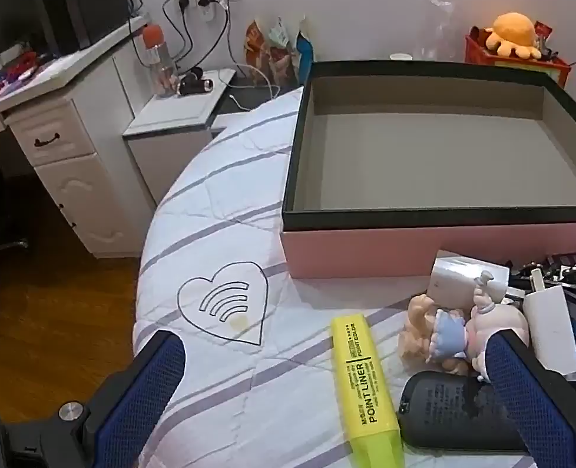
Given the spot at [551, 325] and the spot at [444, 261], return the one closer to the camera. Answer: The spot at [551, 325].
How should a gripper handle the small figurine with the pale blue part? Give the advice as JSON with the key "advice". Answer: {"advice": "Grip it gently around the body, avoid squeezing thin or protruding parts, and lift it slowly clear of the items next to it."}
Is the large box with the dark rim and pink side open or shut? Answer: Open
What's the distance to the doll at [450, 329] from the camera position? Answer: 18.2 cm.
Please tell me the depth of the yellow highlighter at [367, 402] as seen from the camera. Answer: 17.0 cm.
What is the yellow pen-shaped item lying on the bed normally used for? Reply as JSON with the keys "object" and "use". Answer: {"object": "highlighter", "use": "marking or emphasising text on paper"}
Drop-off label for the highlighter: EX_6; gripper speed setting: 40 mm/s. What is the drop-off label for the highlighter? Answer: EX_6
